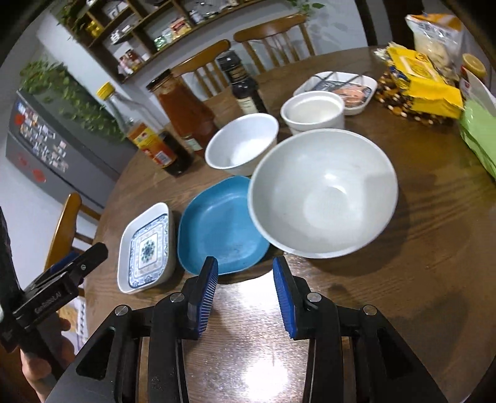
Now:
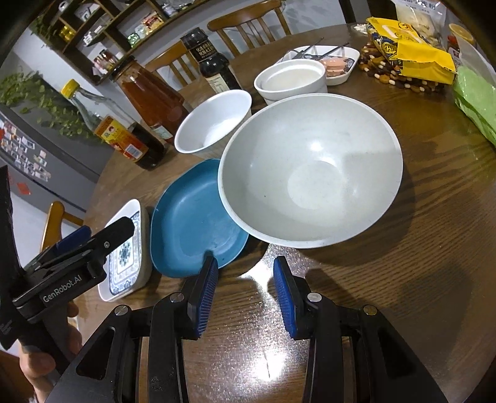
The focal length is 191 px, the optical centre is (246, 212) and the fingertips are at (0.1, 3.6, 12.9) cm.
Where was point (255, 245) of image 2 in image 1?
[272, 254]
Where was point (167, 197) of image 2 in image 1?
[194, 204]
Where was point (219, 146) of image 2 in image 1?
[248, 165]
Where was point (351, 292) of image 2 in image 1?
[349, 298]
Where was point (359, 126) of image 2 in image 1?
[366, 160]
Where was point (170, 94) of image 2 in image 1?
[201, 109]
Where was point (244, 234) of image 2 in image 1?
[265, 244]
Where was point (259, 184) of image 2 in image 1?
[281, 203]
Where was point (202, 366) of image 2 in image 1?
[214, 355]
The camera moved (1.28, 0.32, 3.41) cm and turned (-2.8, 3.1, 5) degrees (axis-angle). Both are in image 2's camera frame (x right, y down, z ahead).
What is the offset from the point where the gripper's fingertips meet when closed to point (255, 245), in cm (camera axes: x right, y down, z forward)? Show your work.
In image 1: (272, 254)
Lens distortion: small
Corrected for the turn = (272, 254) rotated by (2.8, -3.1, -5) degrees = (264, 242)
Disparity in x = 264 - 255 = 9 px, too small to triangulate
Depth ≈ 17.7 cm
Right of the camera = (x - centre x) * depth / focal length = (255 - 246) * 17.7 / 191 = 0.8 cm
Down from the camera = (y - centre y) * depth / focal length = (245 - 212) * 17.7 / 191 = 3.1 cm
Offset = (right, down, depth) - fingertips = (0.8, 3.1, 17.7) - (0.1, 3.6, 12.9) = (0.7, -0.5, 4.8) cm
Is that point where the fingertips would close? no
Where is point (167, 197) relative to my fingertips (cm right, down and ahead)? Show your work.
In image 1: (194, 204)
Lens distortion: too large to triangulate
Depth ≈ 23.9 cm
Right of the camera ≈ -10.5 cm
Down from the camera ≈ -2.0 cm
Offset = (right, down, depth) - fingertips = (-10.5, -2.0, 23.9) - (0.1, 3.6, 12.9) = (-10.6, -5.6, 11.0) cm
Is that point where the fingertips would close? no
